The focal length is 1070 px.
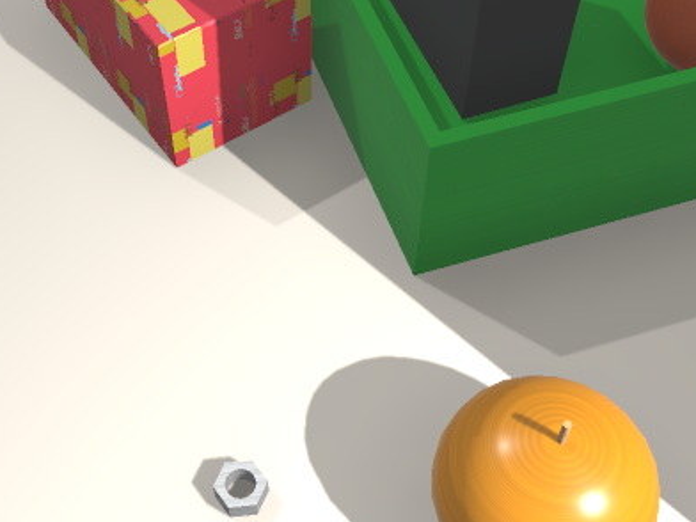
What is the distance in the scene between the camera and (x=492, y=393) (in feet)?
1.09

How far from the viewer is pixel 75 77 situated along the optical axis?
479mm

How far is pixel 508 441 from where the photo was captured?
31.4cm

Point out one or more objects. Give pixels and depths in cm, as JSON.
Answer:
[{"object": "nut", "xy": [235, 474], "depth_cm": 36.4}]

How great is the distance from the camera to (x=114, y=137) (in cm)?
45.8

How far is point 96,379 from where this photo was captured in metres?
0.39

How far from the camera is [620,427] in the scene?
0.32 m

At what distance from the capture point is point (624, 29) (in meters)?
0.50

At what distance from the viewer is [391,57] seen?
0.38 m
